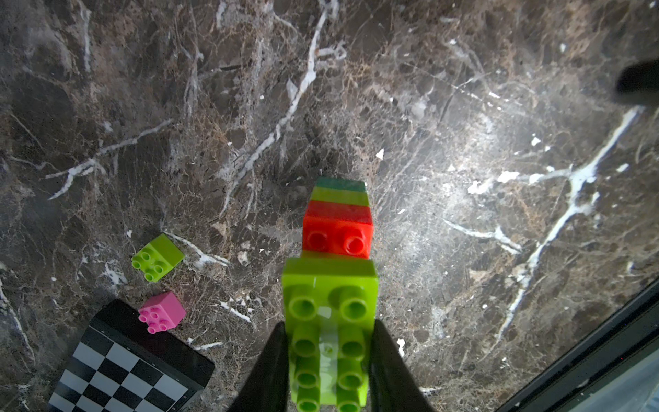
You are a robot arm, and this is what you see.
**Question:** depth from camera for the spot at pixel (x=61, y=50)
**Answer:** Approx. 18.5 centimeters.

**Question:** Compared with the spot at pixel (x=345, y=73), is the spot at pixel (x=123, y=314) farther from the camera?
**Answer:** Yes.

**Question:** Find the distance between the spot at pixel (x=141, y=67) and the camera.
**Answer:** Approx. 18.3 centimeters.

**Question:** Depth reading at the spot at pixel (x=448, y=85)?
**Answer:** Approx. 16.5 centimeters.

